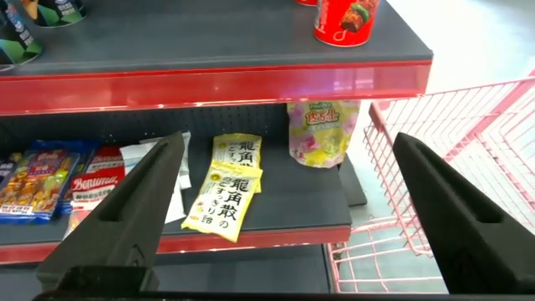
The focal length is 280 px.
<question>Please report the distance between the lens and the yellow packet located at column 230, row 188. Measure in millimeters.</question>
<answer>647 mm.</answer>
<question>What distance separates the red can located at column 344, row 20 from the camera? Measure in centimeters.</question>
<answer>28.8 cm.</answer>
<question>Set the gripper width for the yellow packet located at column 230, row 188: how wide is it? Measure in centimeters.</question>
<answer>12.0 cm.</answer>
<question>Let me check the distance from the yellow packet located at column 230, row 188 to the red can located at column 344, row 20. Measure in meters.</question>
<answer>0.454 m.</answer>
